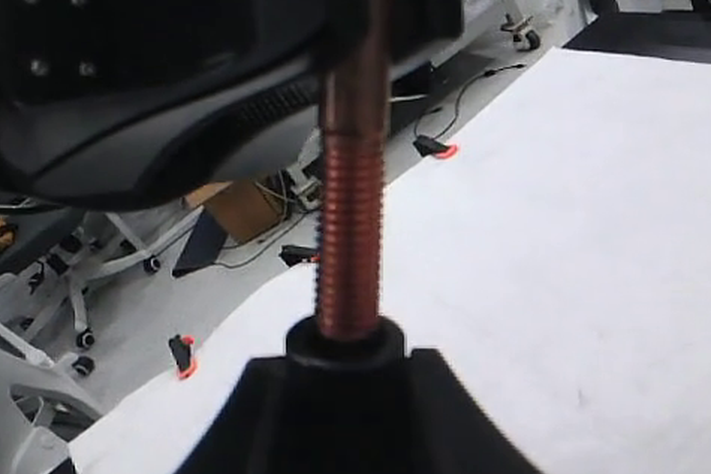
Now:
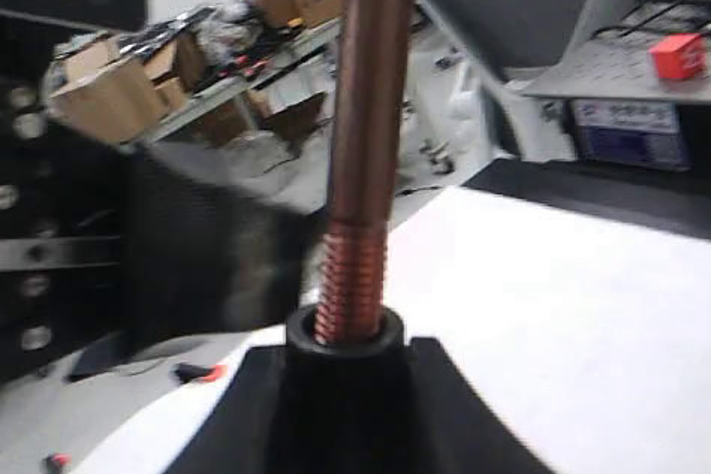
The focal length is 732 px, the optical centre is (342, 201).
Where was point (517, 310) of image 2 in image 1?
[640, 169]
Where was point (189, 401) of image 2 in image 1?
[294, 283]
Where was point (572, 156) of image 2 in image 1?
[688, 5]
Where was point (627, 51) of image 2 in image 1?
out of view
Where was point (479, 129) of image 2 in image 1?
out of view
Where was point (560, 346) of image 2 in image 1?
[694, 202]
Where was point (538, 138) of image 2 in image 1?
out of view
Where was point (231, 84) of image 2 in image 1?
out of view
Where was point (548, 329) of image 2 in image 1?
[679, 186]
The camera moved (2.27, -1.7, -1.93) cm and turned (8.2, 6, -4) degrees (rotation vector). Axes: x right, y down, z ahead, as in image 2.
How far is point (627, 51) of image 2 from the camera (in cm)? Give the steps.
Match in image 1: out of view, so can't triangulate
Estimated depth ~ 79.5 cm
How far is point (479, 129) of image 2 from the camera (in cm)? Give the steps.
Match in image 1: out of view, so can't triangulate
Estimated depth ~ 163.7 cm
